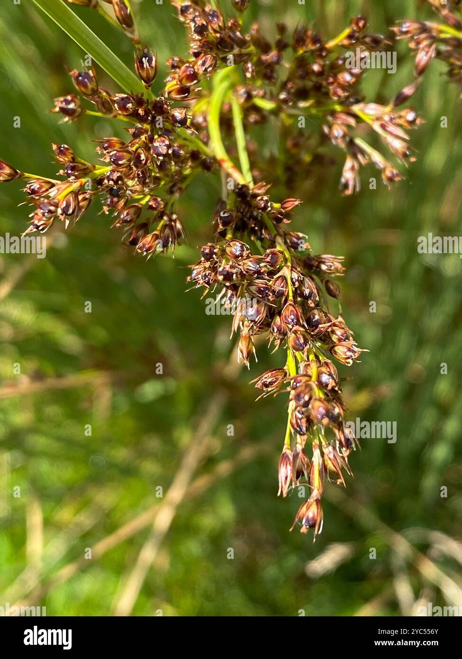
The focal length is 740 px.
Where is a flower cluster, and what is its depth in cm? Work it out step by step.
Position in the image: (290, 326)
Edge pixels: (245, 187), (319, 529)
Apparent size = sqrt((319 - 245)**2 + (529 - 187)**2) = 350 px
Physical size ~ 2.9 cm
Depth = focal length * physical size / apparent size = 740 * 2.9 / 350 = 6.1 cm
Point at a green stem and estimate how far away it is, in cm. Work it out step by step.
Position in the image: (214, 123)
Edge pixels: (217, 73), (238, 182)
Apparent size = sqrt((238 - 217)**2 + (182 - 73)**2) = 111 px
Physical size ~ 1.1 cm
Depth = focal length * physical size / apparent size = 740 * 1.1 / 111 = 7.3 cm
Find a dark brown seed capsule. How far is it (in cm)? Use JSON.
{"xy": [146, 66], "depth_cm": 6.2}
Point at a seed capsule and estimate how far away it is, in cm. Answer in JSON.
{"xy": [284, 471], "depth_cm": 6.2}
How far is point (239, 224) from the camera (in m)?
0.066
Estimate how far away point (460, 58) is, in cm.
7.5
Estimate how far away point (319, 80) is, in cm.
7.7
